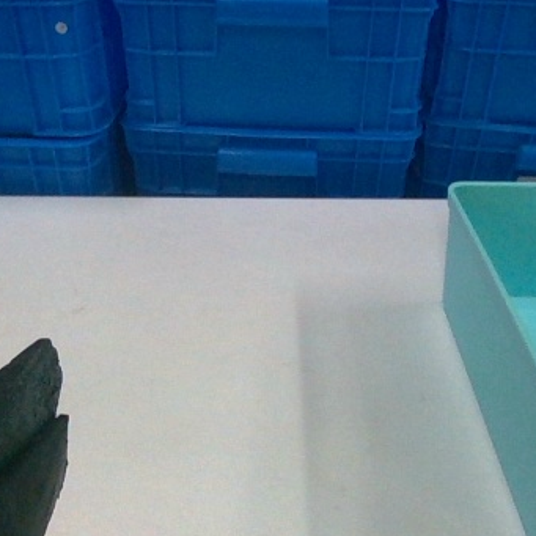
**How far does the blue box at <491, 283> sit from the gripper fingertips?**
Looks like 11.2 inches.

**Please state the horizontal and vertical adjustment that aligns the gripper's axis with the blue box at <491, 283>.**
Shift 4.7 inches right and 5.9 inches down.

